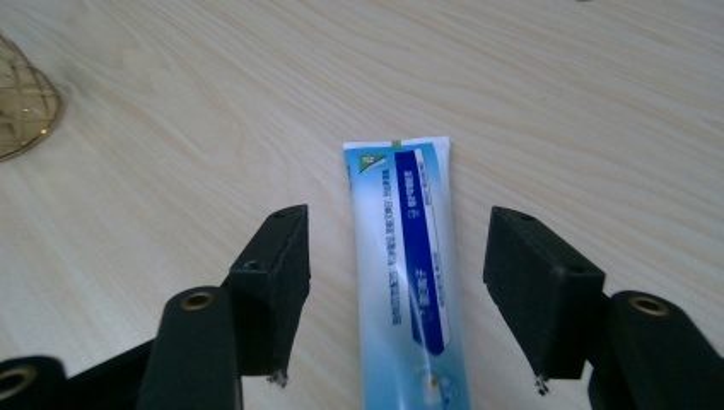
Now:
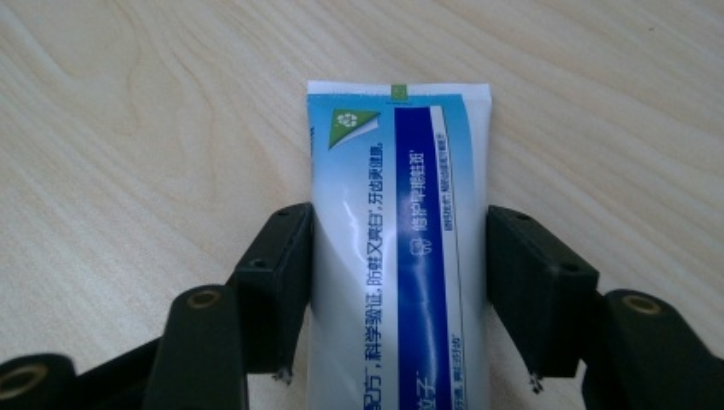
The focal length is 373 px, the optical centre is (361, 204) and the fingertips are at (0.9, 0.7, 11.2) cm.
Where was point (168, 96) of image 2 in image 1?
[261, 158]
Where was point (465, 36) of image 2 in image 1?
[432, 112]
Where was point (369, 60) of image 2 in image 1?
[378, 130]
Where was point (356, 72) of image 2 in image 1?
[370, 137]
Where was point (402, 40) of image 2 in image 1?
[395, 117]
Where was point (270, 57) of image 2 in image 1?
[320, 134]
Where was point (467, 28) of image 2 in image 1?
[433, 107]
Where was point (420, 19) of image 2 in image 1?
[405, 105]
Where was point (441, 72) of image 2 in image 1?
[420, 133]
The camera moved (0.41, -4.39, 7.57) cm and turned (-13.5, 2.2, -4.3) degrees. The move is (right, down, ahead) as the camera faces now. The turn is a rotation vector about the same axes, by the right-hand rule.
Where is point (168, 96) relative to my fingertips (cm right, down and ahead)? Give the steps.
Match in image 1: (261, 158)
Lens distortion: small
Without the rotation = (261, 158) rotated by (13.5, -2.2, 4.3) degrees = (246, 55)
Shift in x = 246 − 168 = 78 px
Pixels from centre = 246 − 361 = -115 px
Depth = (focal length × move right − pixels from centre × move ahead) ÷ shift = (373 × 0.41 − (-115) × 7.57) ÷ 78 = (152.93 − (-870.55)) ÷ 78 = 1023.48 ÷ 78 = 13.1 cm
Right of the camera = (x − centre x) × depth ÷ focal length = (168 − 361) × 13.1 ÷ 373 = -6.8 cm
Down from the camera = (y − centre y) × depth ÷ focal length = (96 − 204) × 13.1 ÷ 373 = -3.8 cm
From the fingertips = (right, down, depth) − fingertips = (-6.8, -3.8, 13.1) − (0.9, 0.7, 11.2) = (-7.7, -4.5, 1.9) cm
Between the fingers? no
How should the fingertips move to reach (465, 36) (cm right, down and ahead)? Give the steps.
Match in image 1: (432, 112)
Lens distortion: small
Without the rotation = (432, 112) rotated by (13.5, -2.2, 4.3) degrees = (434, 18)
Shift in x = 434 − 465 = -31 px
Pixels from centre = 434 − 361 = 73 px
Depth = (focal length × move right − pixels from centre × move ahead) ÷ shift = (373 × 0.41 − 73 × 7.57) ÷ (-31) = (152.93 − 552.61) ÷ (-31) = -399.68 ÷ (-31) = 12.9 cm
Right of the camera = (x − centre x) × depth ÷ focal length = (465 − 361) × 12.9 ÷ 373 = 3.6 cm
Down from the camera = (y − centre y) × depth ÷ focal length = (36 − 204) × 12.9 ÷ 373 = -5.8 cm
From the fingertips = (right, down, depth) − fingertips = (3.6, -5.8, 12.9) − (0.9, 0.7, 11.2) = (2.7, -6.5, 1.7) cm
Between the fingers? no
